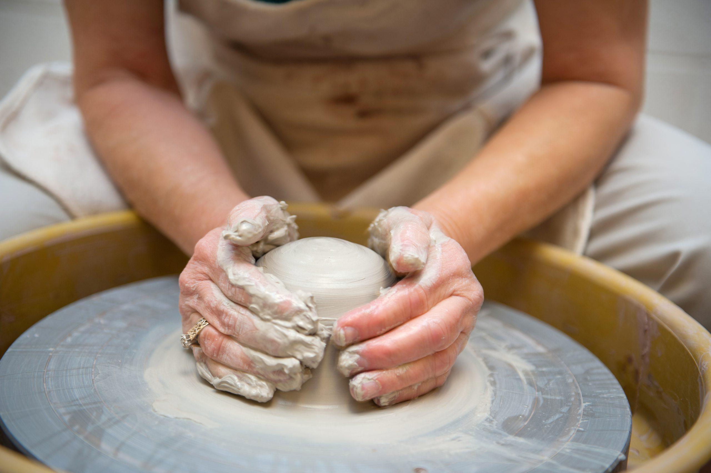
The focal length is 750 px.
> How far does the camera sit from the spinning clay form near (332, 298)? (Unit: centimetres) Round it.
47cm
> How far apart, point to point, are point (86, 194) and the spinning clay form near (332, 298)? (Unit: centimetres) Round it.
30cm
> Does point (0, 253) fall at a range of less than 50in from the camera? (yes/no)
yes
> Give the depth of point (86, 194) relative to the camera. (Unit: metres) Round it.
0.66m
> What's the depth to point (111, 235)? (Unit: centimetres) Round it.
66cm
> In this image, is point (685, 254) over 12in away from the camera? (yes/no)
yes
